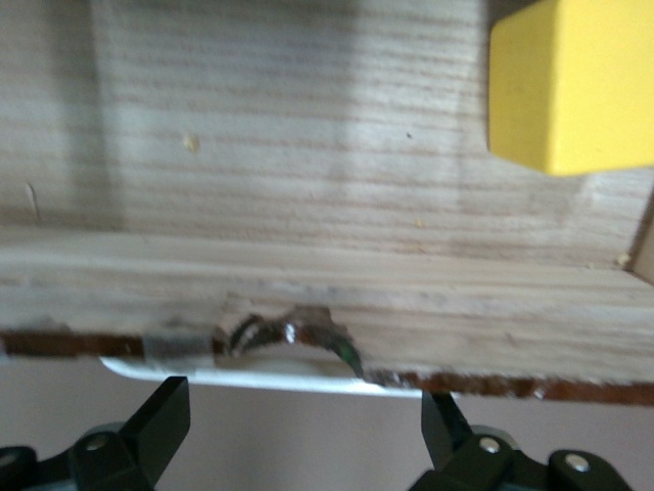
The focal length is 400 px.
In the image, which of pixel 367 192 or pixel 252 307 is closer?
pixel 252 307

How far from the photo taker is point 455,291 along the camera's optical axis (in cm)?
15.2

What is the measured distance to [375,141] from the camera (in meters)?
0.160

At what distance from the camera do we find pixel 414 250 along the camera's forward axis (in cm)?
17.5

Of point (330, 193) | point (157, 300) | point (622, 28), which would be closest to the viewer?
point (622, 28)

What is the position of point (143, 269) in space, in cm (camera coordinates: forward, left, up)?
(15.0, 7.1, -0.7)

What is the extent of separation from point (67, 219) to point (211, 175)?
0.066 meters

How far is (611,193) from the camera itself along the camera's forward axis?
0.167 metres

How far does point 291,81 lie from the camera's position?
152 mm

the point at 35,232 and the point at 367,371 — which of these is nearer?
the point at 367,371

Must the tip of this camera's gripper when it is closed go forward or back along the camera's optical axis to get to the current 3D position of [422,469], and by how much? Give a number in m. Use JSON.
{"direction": "forward", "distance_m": 0.194}

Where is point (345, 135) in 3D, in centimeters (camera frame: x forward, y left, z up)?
(15.9, -0.6, 4.6)

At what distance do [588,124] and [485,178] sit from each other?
0.055 meters

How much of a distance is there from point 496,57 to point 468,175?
0.146 feet

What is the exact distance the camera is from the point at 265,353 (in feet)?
0.507

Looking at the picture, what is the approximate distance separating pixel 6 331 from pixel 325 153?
0.121 meters

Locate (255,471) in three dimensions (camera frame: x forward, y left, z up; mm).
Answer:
(358, 68, -201)

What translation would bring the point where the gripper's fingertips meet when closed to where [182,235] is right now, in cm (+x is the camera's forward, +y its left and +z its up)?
(0.8, 5.4, 6.8)

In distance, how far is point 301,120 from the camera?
0.515ft

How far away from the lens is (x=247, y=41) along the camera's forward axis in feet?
0.484

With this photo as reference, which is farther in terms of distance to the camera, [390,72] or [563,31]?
[390,72]

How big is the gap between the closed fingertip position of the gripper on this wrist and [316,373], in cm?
1.6

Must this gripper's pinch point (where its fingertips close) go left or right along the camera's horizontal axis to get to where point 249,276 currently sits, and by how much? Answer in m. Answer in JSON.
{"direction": "left", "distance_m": 0.020}

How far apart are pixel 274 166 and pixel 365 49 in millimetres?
57

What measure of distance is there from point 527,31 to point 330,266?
0.339ft

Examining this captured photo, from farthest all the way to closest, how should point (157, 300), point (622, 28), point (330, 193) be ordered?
point (330, 193), point (157, 300), point (622, 28)

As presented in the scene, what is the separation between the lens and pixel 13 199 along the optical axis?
0.166 meters
